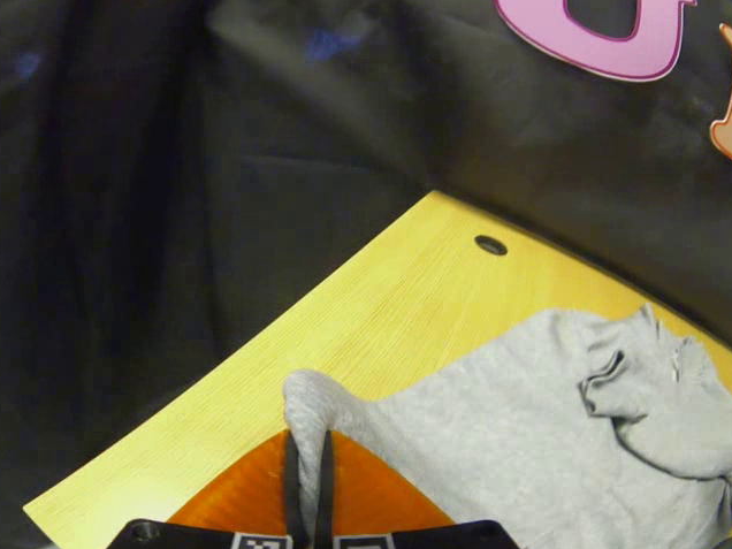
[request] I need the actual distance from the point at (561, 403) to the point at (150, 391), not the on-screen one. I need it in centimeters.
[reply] approximately 68.7 cm
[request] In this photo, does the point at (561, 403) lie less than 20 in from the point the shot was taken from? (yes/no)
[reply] yes
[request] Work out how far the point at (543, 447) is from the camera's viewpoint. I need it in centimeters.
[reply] approximately 23.0 cm
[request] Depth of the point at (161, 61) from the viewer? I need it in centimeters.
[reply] approximately 35.7 cm
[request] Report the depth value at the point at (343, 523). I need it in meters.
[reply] approximately 0.076 m
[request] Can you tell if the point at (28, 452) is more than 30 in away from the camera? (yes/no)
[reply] no
